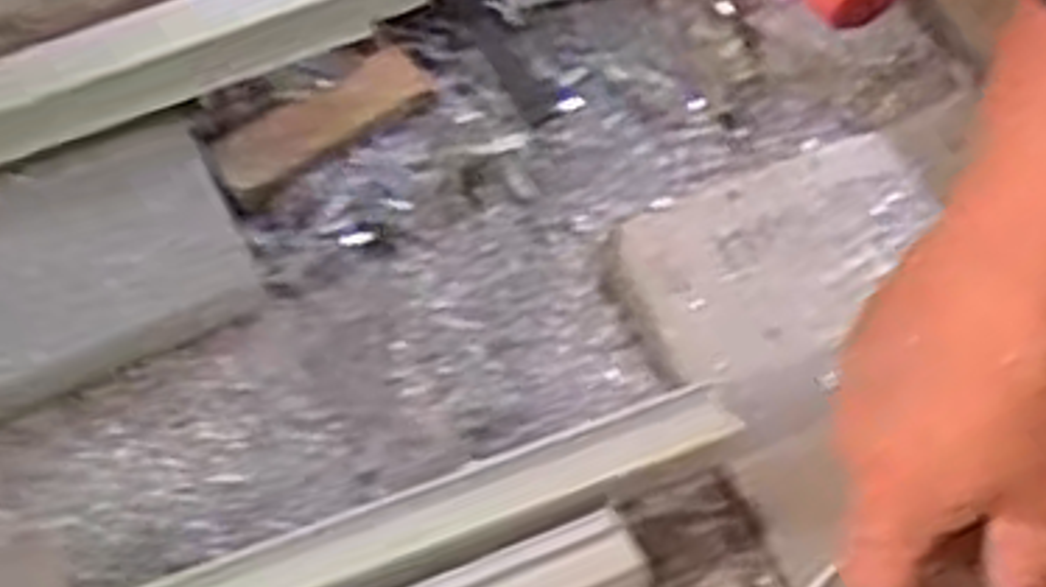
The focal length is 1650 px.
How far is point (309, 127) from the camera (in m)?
0.63
